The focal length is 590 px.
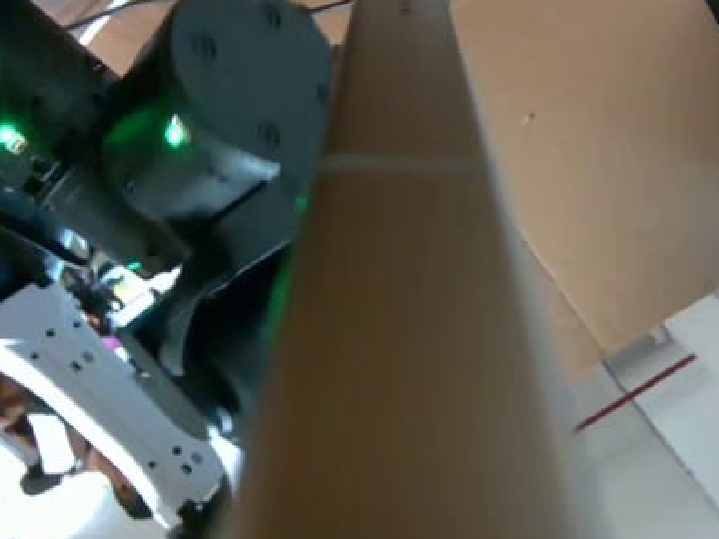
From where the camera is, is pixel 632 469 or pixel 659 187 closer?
pixel 659 187

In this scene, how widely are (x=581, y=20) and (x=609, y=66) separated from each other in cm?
8.0

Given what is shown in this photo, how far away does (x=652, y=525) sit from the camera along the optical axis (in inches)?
102.97

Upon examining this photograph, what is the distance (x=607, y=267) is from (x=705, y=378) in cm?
231.5

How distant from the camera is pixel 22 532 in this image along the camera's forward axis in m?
4.559

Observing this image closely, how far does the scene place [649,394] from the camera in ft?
10.315

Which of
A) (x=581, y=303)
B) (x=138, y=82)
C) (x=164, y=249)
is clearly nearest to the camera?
(x=138, y=82)

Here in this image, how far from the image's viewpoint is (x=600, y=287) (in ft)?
3.180

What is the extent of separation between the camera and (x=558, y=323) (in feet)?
3.261

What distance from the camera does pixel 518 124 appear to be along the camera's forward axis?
0.926 metres

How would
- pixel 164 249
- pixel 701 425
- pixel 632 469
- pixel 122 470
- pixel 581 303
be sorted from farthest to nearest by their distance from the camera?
pixel 632 469
pixel 701 425
pixel 581 303
pixel 122 470
pixel 164 249

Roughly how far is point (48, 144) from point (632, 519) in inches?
124.79

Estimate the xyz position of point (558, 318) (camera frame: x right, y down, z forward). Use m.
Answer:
(0.340, 0.084, 0.991)

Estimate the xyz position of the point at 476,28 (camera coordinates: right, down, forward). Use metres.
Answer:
(0.180, -0.370, 0.899)

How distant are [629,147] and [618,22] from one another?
0.618 feet

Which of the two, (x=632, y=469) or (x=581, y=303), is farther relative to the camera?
(x=632, y=469)

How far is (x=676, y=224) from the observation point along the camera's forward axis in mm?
928

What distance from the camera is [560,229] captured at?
95.5cm

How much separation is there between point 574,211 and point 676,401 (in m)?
2.470

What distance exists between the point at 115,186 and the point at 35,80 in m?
0.044

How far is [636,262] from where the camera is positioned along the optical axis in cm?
95.2

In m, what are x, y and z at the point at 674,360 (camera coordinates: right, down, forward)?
(1.714, 0.494, 3.106)
